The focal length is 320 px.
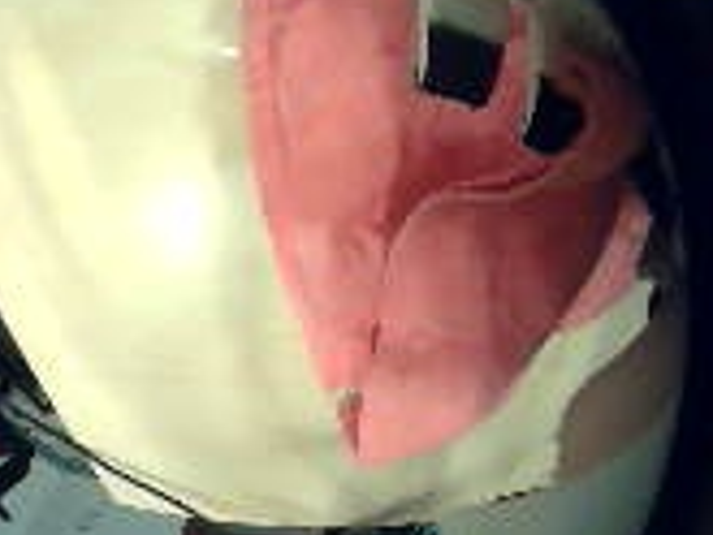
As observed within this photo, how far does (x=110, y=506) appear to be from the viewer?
1070 mm

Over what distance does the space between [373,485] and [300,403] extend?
11.8cm

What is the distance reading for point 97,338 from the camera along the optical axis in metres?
0.151

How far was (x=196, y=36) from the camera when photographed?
0.110 meters

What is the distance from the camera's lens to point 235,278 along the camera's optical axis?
0.156 m

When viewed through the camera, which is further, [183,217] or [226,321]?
[226,321]

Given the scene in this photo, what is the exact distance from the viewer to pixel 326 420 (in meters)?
0.211

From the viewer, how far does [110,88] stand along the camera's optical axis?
0.344ft

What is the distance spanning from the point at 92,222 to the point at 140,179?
0.119 feet

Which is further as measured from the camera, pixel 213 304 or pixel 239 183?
pixel 213 304

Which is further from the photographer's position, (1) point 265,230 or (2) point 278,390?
(2) point 278,390

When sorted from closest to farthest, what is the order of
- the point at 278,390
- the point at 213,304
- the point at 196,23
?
1. the point at 196,23
2. the point at 213,304
3. the point at 278,390

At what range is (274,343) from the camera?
0.177 m

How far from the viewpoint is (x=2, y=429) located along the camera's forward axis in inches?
19.80

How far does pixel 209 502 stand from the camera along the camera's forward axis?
0.814 ft

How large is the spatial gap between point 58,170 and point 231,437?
0.209 metres

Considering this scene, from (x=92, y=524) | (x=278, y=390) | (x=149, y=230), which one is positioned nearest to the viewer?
(x=149, y=230)

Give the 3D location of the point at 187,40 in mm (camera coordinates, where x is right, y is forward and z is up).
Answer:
(-51, 110, 94)

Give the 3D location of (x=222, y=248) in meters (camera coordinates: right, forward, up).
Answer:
(-0.060, 0.148, 0.010)

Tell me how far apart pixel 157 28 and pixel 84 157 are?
6.9cm

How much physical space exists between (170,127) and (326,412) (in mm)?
183

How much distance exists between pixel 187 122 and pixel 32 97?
0.080m

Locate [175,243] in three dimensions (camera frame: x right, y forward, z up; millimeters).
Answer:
(-82, 141, 13)
